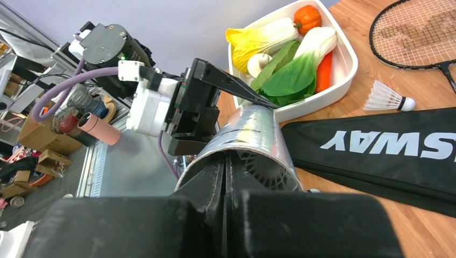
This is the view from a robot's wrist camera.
Would the bag located at (385, 154) remain out of reach after the fingertips travel 0.2 metres straight toward it?
yes
Must the white shuttlecock located at (385, 99) go left or right to be in the horizontal centre of the picture?
left
In this photo, which way must the white shuttlecock located at (385, 99) travel vertically to reach the bag located at (385, 154): up or down?
down
